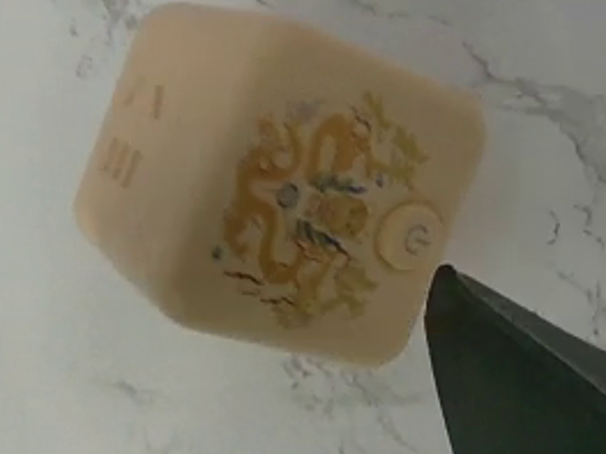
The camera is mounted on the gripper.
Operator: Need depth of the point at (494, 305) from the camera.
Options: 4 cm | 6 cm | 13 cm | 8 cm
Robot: 13 cm
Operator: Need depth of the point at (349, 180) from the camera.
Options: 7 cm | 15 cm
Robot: 15 cm
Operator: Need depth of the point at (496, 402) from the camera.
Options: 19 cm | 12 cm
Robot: 12 cm
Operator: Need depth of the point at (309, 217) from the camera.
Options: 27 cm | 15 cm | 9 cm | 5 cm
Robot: 15 cm
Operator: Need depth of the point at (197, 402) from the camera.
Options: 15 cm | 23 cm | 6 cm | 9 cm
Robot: 23 cm
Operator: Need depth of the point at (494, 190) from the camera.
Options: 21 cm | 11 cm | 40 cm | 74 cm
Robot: 21 cm
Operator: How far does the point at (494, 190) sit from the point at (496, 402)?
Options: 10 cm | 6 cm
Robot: 10 cm
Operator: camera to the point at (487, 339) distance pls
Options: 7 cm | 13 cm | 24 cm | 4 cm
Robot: 13 cm
